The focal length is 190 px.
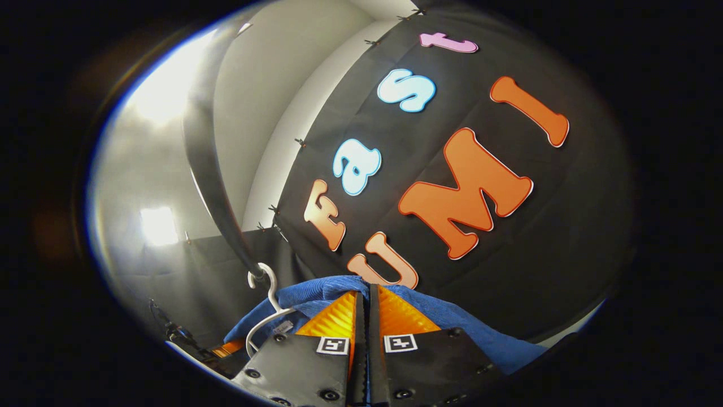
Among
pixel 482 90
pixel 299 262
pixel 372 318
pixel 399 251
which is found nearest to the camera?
pixel 372 318

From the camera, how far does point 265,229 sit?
3.602 feet

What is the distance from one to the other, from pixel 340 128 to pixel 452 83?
22.40 inches

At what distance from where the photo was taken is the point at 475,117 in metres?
0.436

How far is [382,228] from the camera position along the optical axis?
71.7cm

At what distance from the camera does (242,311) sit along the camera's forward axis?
53.6cm

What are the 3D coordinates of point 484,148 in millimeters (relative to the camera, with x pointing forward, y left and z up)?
(446, -378, 208)

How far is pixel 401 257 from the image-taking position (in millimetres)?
676

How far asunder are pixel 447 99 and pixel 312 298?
710 millimetres

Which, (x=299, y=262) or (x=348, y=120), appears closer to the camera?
(x=348, y=120)

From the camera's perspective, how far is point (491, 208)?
464mm

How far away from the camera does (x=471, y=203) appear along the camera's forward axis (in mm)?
502

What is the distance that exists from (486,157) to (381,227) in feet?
1.595

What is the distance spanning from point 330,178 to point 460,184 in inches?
23.46

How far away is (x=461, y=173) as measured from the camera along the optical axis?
0.510 meters

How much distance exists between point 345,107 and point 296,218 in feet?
2.578

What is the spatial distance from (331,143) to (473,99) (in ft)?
2.247

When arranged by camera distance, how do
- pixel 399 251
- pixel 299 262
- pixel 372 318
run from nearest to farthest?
pixel 372 318, pixel 399 251, pixel 299 262

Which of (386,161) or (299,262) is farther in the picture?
(299,262)

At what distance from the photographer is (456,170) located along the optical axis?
0.519 metres

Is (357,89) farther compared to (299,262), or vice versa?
(299,262)

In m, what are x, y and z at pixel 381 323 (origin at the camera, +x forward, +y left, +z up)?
(0.082, -0.010, -0.073)

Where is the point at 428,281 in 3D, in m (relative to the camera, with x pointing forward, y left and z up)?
(0.614, -0.250, -0.320)
